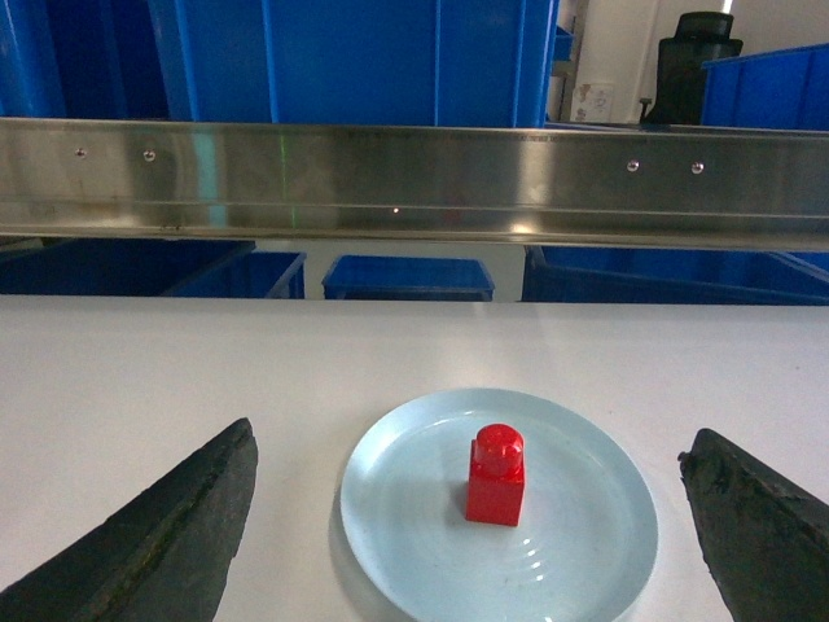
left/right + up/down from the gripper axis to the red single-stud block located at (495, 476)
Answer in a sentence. The end effector points straight at the red single-stud block located at (495, 476) after shifting 3.0 cm to the right and 15.0 cm down.
